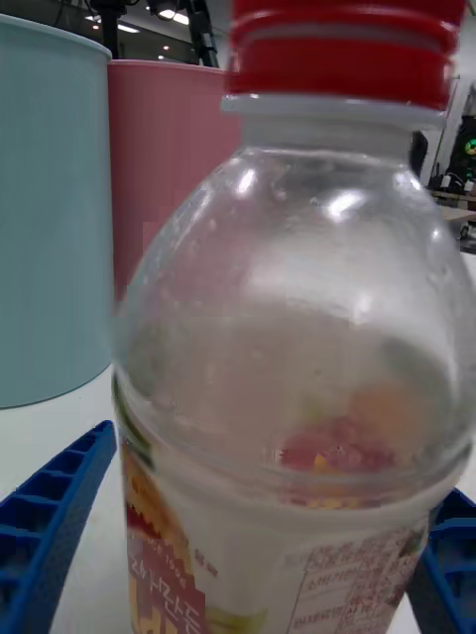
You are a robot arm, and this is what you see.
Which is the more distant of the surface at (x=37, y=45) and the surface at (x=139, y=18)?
surface at (x=139, y=18)
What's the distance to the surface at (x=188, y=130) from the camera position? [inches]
11.3
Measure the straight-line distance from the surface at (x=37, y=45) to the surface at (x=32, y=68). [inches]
0.4
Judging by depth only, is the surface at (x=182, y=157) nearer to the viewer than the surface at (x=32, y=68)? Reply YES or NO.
NO
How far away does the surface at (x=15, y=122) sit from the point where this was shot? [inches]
7.7
